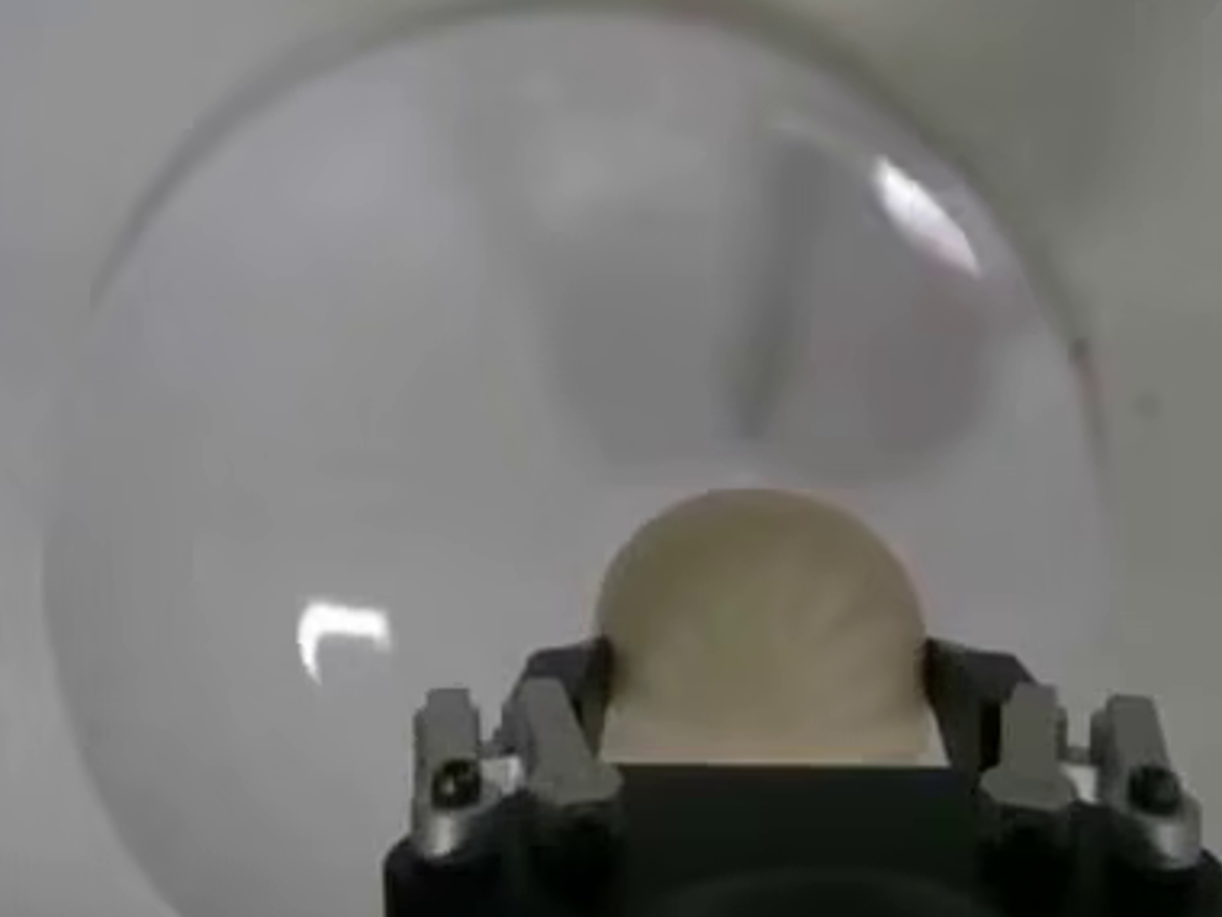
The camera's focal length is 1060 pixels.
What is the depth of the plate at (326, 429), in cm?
32.3
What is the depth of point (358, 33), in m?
0.32
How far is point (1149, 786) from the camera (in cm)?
15.3
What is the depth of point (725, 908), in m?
0.13
